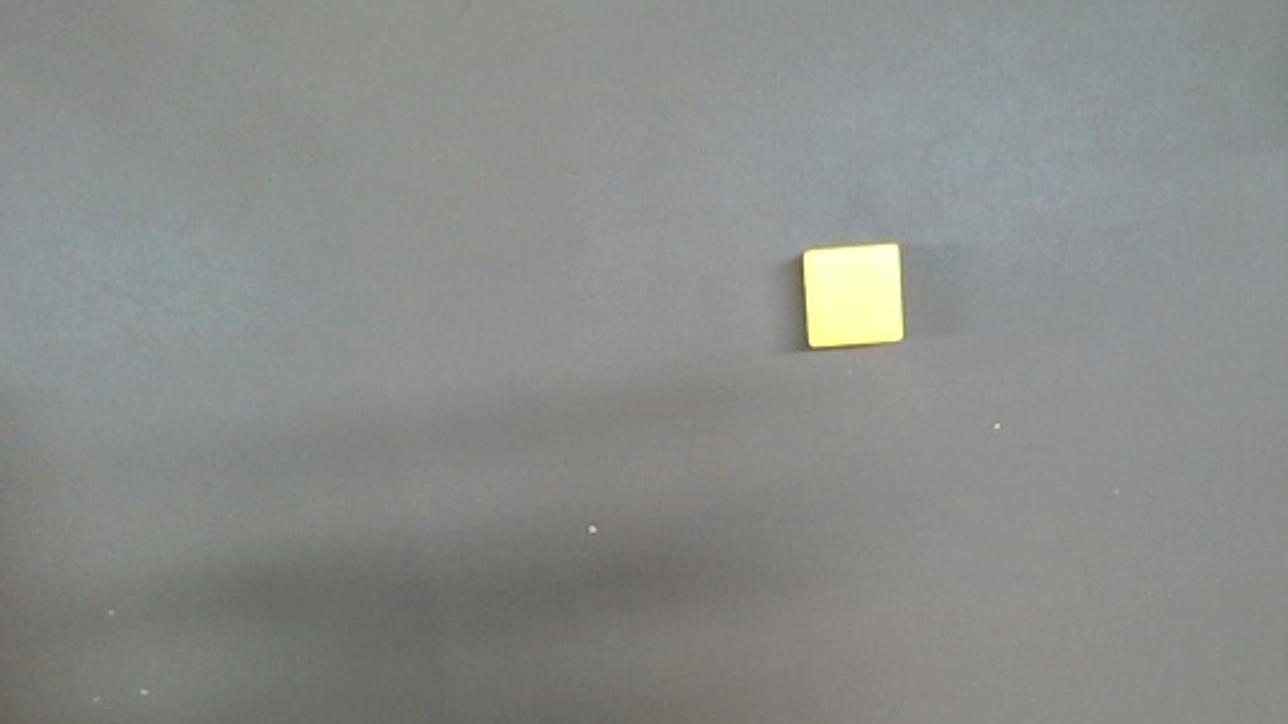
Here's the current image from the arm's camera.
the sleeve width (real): Sleeve not found
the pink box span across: Can't see any pink box
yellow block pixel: column 853, row 299
